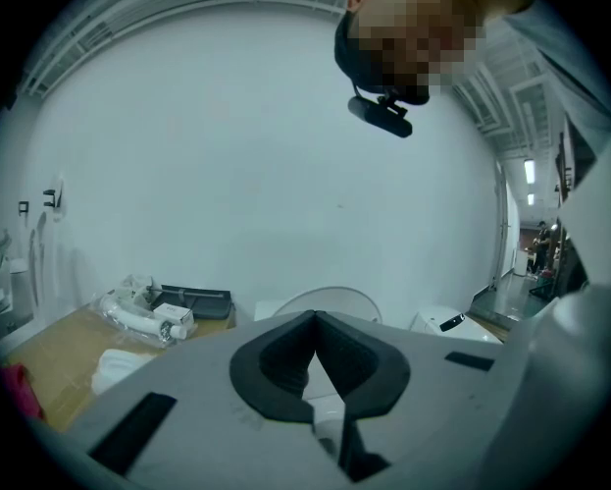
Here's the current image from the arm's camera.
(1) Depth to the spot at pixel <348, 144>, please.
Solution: 52.2 centimeters
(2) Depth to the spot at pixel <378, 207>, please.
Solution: 58.3 centimeters
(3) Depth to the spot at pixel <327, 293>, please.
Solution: 33.9 centimeters
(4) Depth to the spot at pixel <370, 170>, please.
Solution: 55.6 centimeters
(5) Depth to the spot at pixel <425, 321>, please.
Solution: 63.9 centimeters
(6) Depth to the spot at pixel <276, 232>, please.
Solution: 50.4 centimeters
